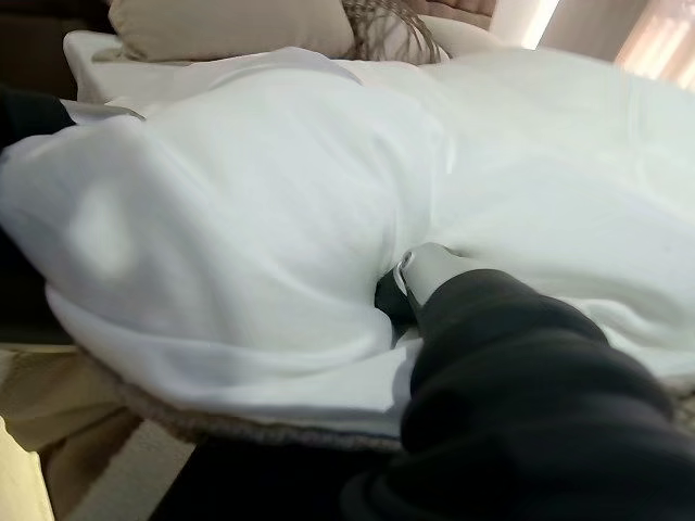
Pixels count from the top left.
### Find the depth of the point at (188, 67).
Roughly 65.1 cm

### Find the depth of the point at (152, 46).
Roughly 65.4 cm

### Find the depth of the point at (378, 22).
Roughly 95.8 cm

### Find the depth of the point at (141, 26).
Roughly 66.1 cm

### Find the depth of the point at (254, 52).
Roughly 77.0 cm

### Find the depth of the point at (41, 16).
Roughly 71.8 cm

### What distance separates the point at (188, 67) from the point at (378, 22)?
Roughly 59.1 cm

### What is the true 3D distance from the point at (41, 16) to the point at (141, 26)?
Roughly 27.6 cm

